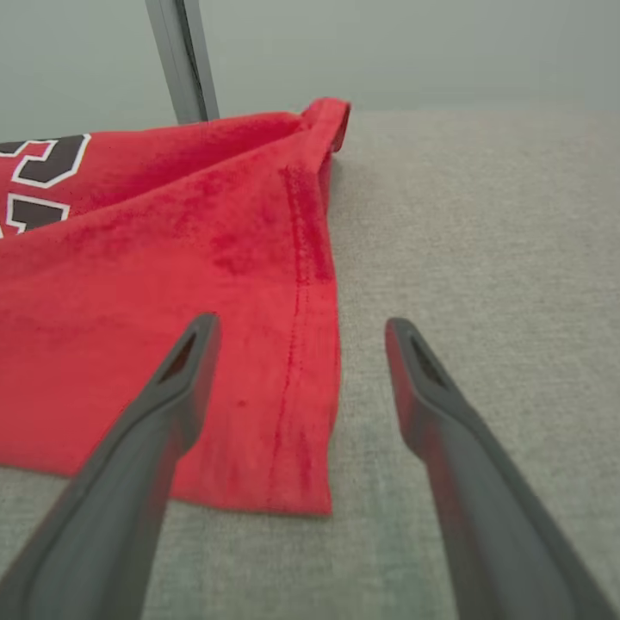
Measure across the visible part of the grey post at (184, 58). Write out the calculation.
Actual size: about 6.5 cm
Endpoints: (161, 63), (208, 54)
Size in pixels = sqrt((208 - 161)^2 + (63 - 54)^2) = 48 px
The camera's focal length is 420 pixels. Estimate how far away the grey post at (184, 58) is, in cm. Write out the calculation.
Depth = focal length * actual size / size in pixels = 420 * 6.5 / 48 = 56.9 cm
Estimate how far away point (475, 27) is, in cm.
53.9
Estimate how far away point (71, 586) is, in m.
0.050
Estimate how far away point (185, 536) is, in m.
0.115
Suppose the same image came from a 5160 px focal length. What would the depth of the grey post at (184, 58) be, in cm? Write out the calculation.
Depth = focal length * actual size / size in pixels = 5160 * 6.5 / 48 = 698.8 cm
